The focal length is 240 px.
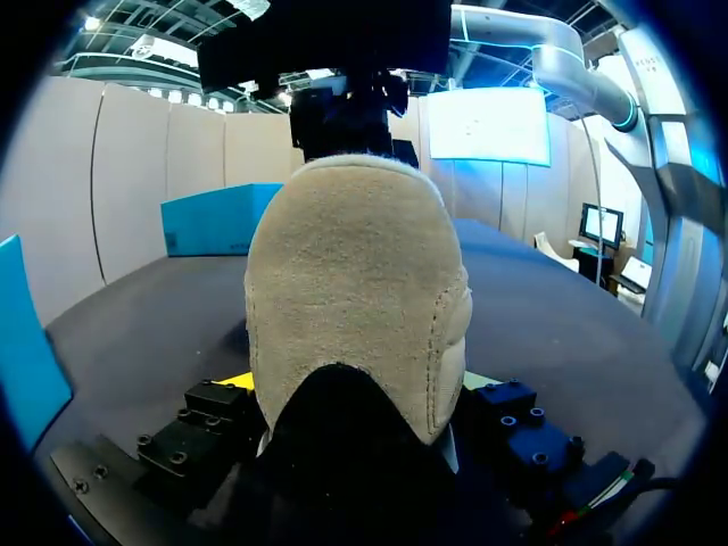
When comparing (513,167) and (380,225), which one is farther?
(513,167)

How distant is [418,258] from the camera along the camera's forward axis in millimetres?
73

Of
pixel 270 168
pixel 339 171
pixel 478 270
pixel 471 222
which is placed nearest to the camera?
pixel 339 171

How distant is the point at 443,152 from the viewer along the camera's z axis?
1.768 meters

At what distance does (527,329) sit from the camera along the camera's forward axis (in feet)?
0.621

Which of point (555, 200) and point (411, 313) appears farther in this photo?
point (555, 200)

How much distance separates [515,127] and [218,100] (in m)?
5.498

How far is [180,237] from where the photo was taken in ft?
1.453

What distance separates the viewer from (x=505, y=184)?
182.0cm

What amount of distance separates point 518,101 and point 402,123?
3.875ft

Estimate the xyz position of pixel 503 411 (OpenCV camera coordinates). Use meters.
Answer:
(0.052, 0.049, 0.068)

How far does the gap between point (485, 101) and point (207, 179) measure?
103.18 inches

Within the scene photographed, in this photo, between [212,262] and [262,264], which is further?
[212,262]

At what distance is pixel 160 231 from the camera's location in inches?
55.04

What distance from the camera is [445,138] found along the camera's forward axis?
1709 millimetres

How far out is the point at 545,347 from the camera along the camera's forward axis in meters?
0.160

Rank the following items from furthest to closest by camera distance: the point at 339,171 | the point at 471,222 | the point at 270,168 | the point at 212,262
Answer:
the point at 270,168, the point at 471,222, the point at 212,262, the point at 339,171

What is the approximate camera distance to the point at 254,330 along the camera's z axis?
7.8cm

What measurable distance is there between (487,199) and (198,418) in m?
2.391

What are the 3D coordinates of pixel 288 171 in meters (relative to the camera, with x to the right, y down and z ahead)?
(-0.865, -1.258, 2.530)

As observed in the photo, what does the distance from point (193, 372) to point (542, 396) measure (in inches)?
9.72

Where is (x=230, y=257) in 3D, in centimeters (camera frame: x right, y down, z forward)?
(-26.5, -4.2, 43.1)

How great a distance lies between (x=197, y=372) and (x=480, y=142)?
6.835 feet
